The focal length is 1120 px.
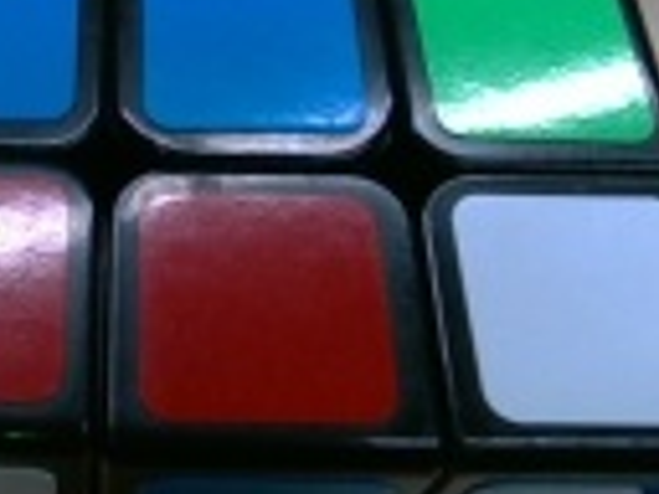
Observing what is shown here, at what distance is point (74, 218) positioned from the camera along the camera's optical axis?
0.214ft

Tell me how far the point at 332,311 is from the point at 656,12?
5.49 inches

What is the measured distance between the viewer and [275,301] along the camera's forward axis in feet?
0.214

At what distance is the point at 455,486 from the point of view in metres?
0.066

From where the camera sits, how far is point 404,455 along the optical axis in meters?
0.063

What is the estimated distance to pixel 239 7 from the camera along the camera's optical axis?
74mm

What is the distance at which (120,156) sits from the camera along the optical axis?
0.228 ft

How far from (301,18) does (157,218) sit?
0.060 ft

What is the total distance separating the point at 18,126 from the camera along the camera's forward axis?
0.067 metres

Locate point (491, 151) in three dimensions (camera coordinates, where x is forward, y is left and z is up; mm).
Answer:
(73, -10, 6)

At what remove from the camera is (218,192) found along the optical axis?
6.8cm

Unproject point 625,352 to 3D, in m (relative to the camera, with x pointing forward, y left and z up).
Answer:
(0.068, -0.016, -0.006)

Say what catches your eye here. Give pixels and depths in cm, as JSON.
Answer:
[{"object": "cube", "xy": [244, 146], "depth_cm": 7.0}]
